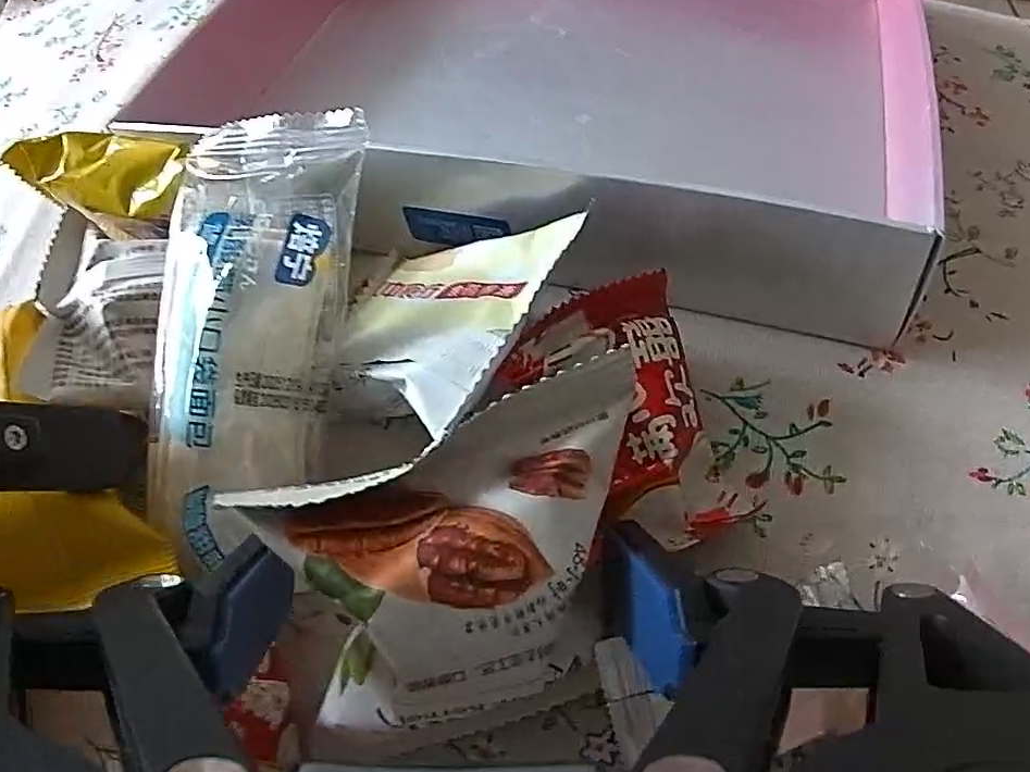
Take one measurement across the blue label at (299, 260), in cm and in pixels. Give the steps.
Physical size ≈ 1.7 cm
Opposite edges: (291, 285), (314, 216)
Size in pixels = √((314 - 291)² + (285 - 216)²) = 73 px
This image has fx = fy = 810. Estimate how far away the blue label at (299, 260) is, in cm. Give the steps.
Depth = focal length × physical size / size in pixels = 810 × 1.7 / 73 = 18.9 cm
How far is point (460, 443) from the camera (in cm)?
13.5
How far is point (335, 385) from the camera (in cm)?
19.1
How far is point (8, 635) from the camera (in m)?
0.076
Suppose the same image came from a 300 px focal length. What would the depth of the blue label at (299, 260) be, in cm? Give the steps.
Depth = focal length × physical size / size in pixels = 300 × 1.7 / 73 = 7.0 cm
